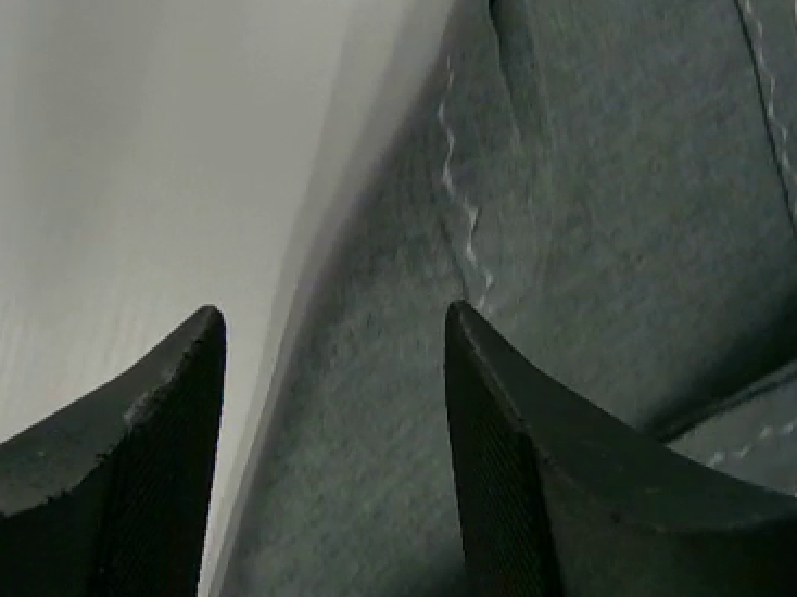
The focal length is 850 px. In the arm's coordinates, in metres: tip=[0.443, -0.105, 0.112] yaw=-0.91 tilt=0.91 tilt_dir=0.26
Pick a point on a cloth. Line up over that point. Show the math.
Cloth: pixel (611, 174)
Where the gripper would land: (173, 260)
Gap right in the picture: about 0.159 m
Gap up in the picture: about 0.022 m
Picture right, in the arm's axes = (cos(yaw), sin(yaw)) = (cos(-0.91), sin(-0.91)) = (0.614, -0.790)
Picture up, in the arm's axes = (-sin(yaw), cos(yaw)) = (0.790, 0.614)
Move = gap right * picture right + gap up * picture up = 0.159 * (0.614, -0.790) + 0.022 * (0.790, 0.614) = (0.115, -0.112) m
New position = tip + move = (0.443, -0.105) + (0.115, -0.112) = (0.558, -0.217) m
Distance to move = sqrt(0.115^2 + (-0.112)^2) = 0.161 m
Lined up before moving (within 0.02 m)? 0.161 >= 0.02, so no
